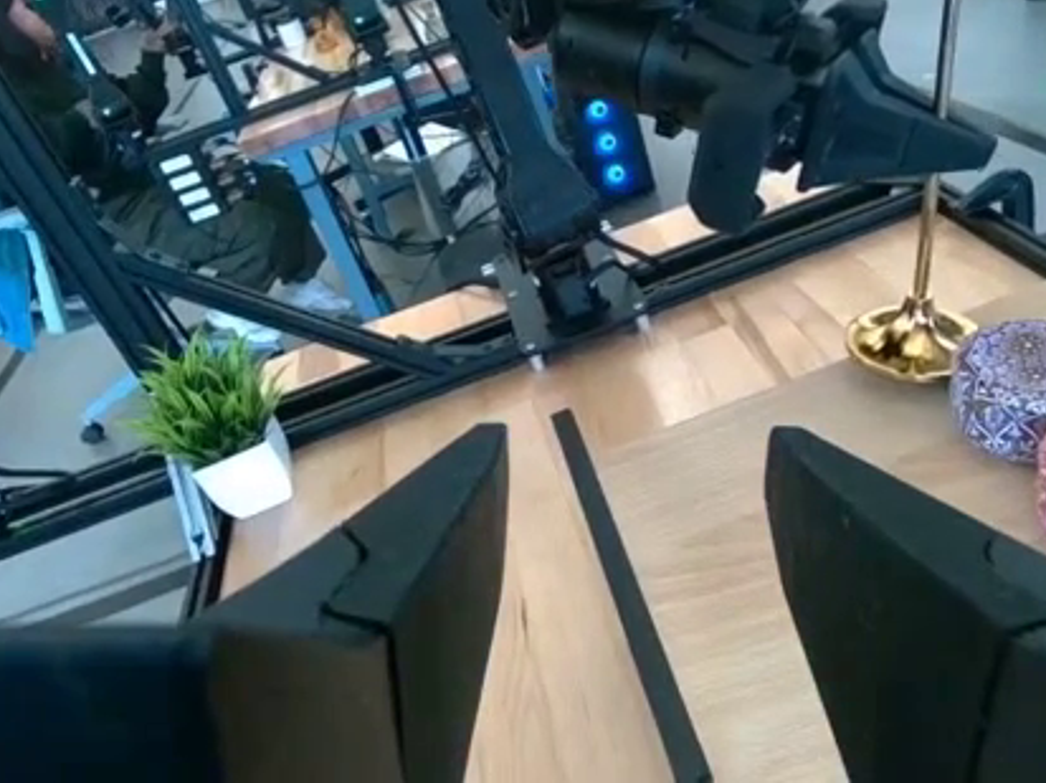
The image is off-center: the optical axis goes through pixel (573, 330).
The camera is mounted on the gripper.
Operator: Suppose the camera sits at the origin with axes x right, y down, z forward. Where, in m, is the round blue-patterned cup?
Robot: 0.193, 0.023, 0.337
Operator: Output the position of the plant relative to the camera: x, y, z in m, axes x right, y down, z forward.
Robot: -0.283, 0.064, 0.654
